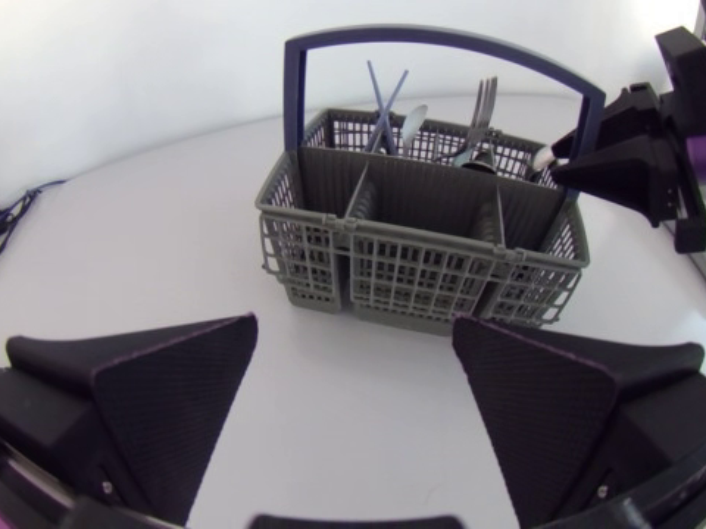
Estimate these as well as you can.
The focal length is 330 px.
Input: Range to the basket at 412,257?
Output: Roughly 206 millimeters
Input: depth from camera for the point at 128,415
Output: Roughly 50 millimeters
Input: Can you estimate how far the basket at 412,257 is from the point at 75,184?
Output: Roughly 604 millimeters
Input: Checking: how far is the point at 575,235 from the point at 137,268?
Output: Roughly 417 millimeters
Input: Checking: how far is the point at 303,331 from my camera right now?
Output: Roughly 279 millimeters
